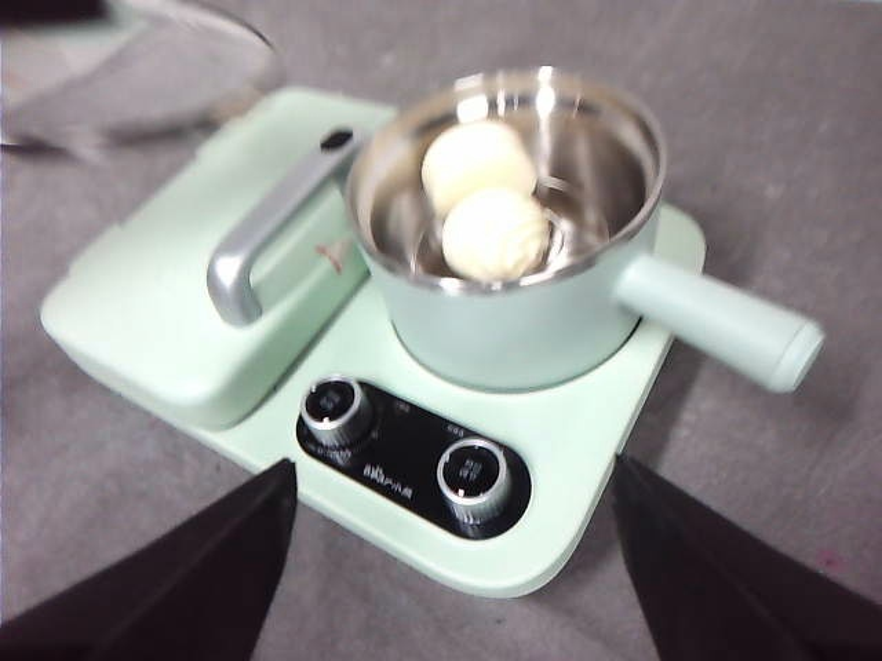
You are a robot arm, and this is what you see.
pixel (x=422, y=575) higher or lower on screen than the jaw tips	Lower.
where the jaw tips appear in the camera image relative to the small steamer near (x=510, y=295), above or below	Below.
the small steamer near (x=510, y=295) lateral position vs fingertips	1 in right.
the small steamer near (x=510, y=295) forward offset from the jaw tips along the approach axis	6 in.
